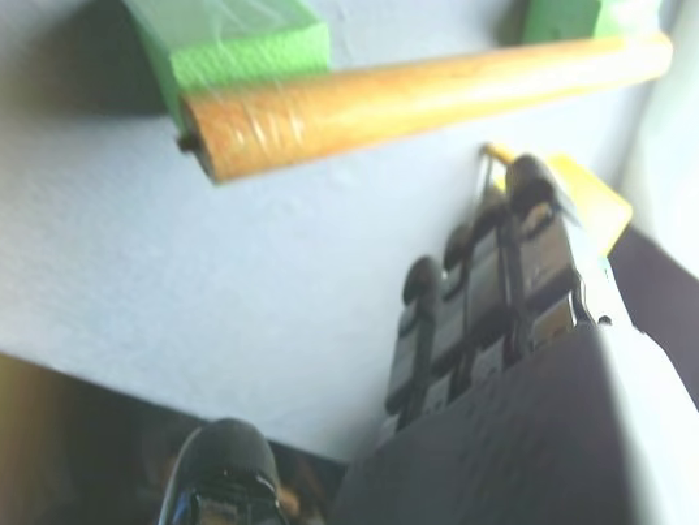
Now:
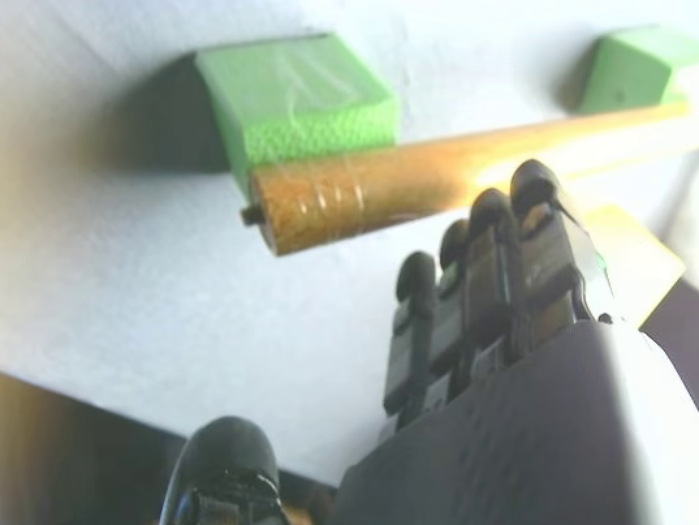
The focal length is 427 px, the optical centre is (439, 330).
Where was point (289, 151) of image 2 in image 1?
[219, 76]
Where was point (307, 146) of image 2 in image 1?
[237, 71]
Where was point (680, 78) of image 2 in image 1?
[610, 12]
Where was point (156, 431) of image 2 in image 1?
[121, 394]
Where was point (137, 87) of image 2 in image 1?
[63, 25]
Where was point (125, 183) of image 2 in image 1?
[60, 128]
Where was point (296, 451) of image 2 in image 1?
[267, 415]
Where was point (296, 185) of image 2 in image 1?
[227, 107]
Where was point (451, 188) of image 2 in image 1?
[385, 112]
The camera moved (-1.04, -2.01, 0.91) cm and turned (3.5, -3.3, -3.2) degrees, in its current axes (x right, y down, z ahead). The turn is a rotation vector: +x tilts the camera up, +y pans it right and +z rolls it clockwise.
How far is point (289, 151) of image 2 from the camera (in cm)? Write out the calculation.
In image 1: (219, 76)
Lens distortion: small
Corrected for the turn = (219, 76) rotated by (-3.5, 3.3, 3.2) degrees = (269, 106)
Disparity in y = 106 - 151 = -45 px
Pixels from centre = 106 - 330 = -224 px
Depth = (focal length * move down - pixels from centre * move ahead) / disparity = (427 * (-2.01) - (-224) * 0.91) / (-45) = (-858.27 - (-203.84)) / (-45) = -654.43 / (-45) = 14.5 cm
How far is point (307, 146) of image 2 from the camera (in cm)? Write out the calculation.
In image 1: (237, 71)
Lens distortion: small
Corrected for the turn = (237, 71) rotated by (-3.5, 3.3, 3.2) degrees = (286, 102)
Disparity in y = 102 - 146 = -44 px
Pixels from centre = 102 - 330 = -228 px
Depth = (focal length * move down - pixels from centre * move ahead) / disparity = (427 * (-2.01) - (-228) * 0.91) / (-44) = (-858.27 - (-207.48)) / (-44) = -650.79 / (-44) = 14.8 cm
